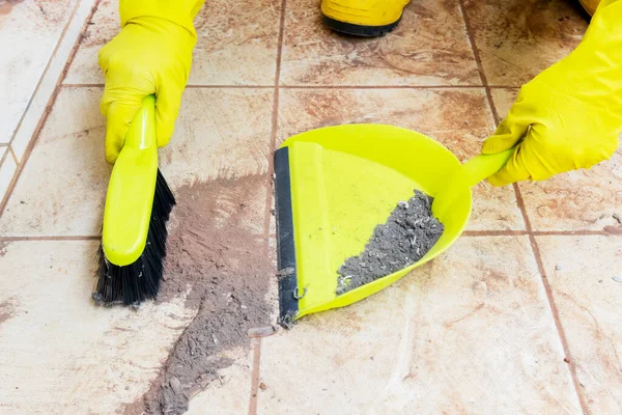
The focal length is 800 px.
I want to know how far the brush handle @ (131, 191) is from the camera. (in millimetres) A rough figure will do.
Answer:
931 mm
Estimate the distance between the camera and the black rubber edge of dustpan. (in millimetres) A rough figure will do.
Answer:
994 mm
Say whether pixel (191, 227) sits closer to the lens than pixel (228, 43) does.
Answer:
Yes
